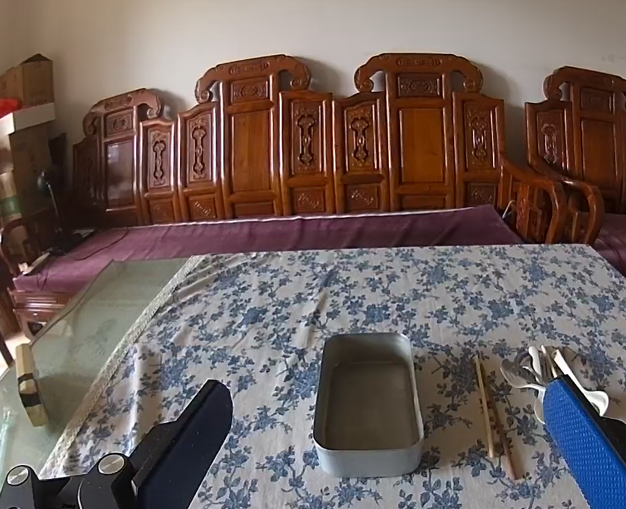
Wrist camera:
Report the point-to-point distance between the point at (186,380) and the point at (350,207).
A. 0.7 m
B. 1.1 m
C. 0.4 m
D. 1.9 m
B
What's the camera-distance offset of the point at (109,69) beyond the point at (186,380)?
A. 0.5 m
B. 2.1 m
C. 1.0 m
C
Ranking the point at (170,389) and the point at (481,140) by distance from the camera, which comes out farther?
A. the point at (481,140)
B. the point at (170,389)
A
